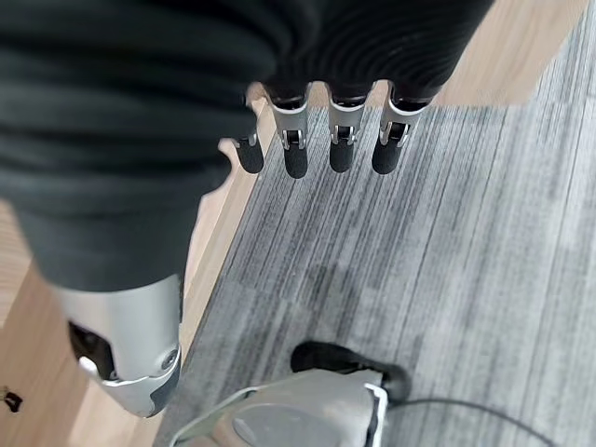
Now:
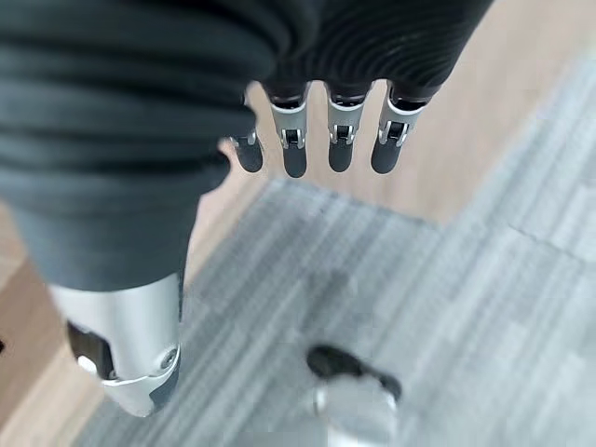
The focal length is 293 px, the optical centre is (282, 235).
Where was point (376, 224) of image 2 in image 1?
[429, 137]
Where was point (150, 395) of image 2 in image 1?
on the gripper
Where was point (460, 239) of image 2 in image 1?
[539, 124]
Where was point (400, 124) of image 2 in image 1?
on the gripper
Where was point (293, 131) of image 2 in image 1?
on the gripper
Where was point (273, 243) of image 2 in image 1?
[309, 195]
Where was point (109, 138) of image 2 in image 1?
on the gripper
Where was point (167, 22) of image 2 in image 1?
on the gripper
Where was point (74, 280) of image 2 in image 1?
on the gripper
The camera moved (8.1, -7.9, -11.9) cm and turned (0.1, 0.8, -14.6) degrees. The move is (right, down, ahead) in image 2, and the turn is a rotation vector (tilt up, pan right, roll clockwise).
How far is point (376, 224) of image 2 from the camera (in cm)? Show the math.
Same point in image 1: (429, 137)
Lens distortion: small
Corrected for the turn = (429, 137) rotated by (-0.1, -0.8, 14.6) degrees = (444, 178)
Parallax in x = 444 - 376 = 68 px
Pixels from centre = 444 - 282 = 162 px
Depth = (focal length · move right - pixels from centre · move ahead) / parallax = (293 · 8.1 - 162 · (-11.9)) / 68 = (2373.3 - (-1927.8)) / 68 = 4301.1 / 68 = 63.3 cm
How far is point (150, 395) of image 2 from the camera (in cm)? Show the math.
Same point in image 1: it moves with the camera, so can't triangulate
Depth by eye ≈ 7.6 cm
